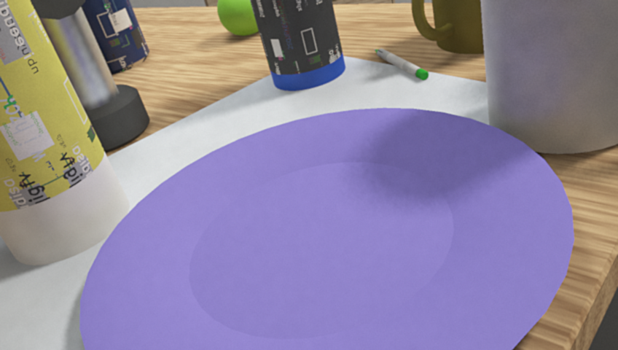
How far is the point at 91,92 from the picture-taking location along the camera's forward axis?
17.05 inches

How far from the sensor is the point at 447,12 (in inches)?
17.29

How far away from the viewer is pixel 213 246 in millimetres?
290

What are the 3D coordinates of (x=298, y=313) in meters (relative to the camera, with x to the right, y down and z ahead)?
(-0.005, 0.060, 0.234)

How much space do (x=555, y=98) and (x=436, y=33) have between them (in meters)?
0.171

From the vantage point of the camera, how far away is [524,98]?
29.0 centimetres

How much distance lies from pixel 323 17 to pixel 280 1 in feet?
0.127

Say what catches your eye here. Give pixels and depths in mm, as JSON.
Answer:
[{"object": "plate", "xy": [339, 242], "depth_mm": 269}]

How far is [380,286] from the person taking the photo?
236 mm

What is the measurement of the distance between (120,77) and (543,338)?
1.791 feet

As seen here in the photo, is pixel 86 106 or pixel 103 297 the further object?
pixel 86 106

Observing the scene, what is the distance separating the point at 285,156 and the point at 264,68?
209 millimetres

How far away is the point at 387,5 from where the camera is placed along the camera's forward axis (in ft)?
2.028

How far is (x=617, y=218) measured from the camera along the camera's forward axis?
0.247 metres

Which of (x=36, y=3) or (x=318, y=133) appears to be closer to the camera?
(x=318, y=133)

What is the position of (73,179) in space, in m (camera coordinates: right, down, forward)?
(-0.134, 0.003, 0.309)

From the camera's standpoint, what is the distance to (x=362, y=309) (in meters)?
0.228
